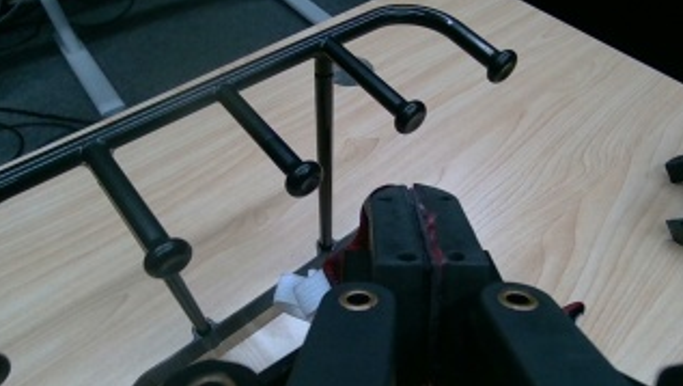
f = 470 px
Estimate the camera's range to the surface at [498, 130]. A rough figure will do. 415 mm
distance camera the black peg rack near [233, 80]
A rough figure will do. 162 mm
